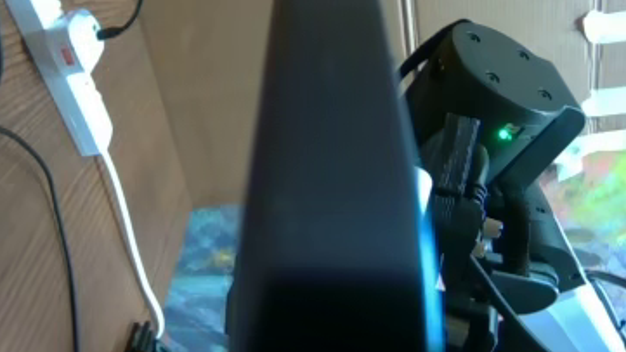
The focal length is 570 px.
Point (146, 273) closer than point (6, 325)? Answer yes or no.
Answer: no
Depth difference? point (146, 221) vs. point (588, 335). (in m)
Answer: 0.468 meters
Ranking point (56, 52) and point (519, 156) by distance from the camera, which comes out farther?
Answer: point (56, 52)
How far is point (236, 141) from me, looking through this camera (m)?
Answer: 1.027 meters
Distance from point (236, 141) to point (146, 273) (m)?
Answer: 0.356 meters
